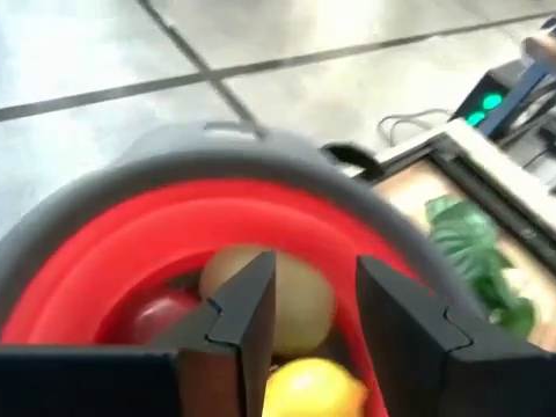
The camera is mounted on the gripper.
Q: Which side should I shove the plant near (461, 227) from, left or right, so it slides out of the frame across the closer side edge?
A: Left
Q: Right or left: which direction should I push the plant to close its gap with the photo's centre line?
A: Left
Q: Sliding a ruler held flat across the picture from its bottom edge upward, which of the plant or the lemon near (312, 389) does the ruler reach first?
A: The lemon
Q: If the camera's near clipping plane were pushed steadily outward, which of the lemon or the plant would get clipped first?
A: The lemon
